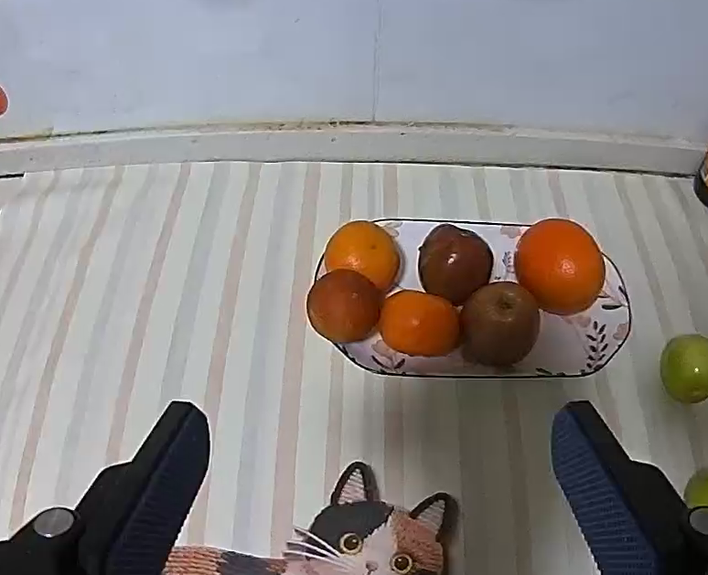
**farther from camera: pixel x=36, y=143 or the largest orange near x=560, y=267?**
Pixel x=36, y=143.

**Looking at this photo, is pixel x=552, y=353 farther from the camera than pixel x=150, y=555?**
Yep.

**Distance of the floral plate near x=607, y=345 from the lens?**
About 43.9 centimeters.

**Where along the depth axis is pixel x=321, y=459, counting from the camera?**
About 41.5 centimeters.

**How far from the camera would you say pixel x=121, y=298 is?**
About 49.7 centimeters.

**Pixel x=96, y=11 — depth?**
About 44.5 centimeters.

